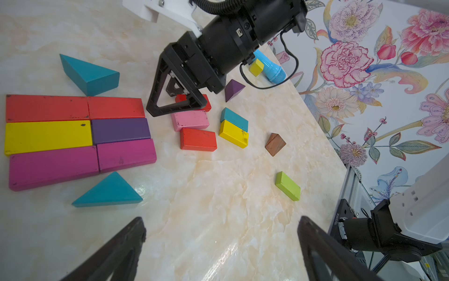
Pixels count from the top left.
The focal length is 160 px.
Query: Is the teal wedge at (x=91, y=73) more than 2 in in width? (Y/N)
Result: N
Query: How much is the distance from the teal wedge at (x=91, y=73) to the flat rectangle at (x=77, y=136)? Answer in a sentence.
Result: The actual distance between the teal wedge at (x=91, y=73) and the flat rectangle at (x=77, y=136) is close to 2.9 in.
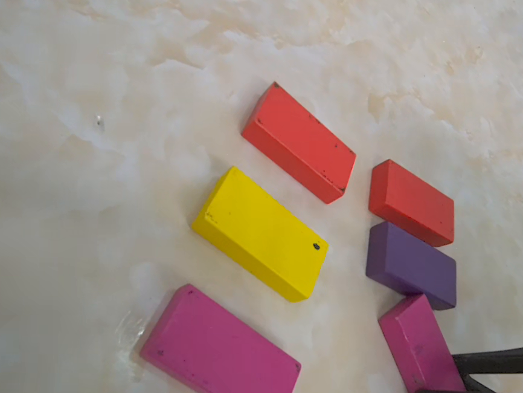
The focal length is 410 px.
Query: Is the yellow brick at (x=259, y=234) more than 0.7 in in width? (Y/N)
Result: Y
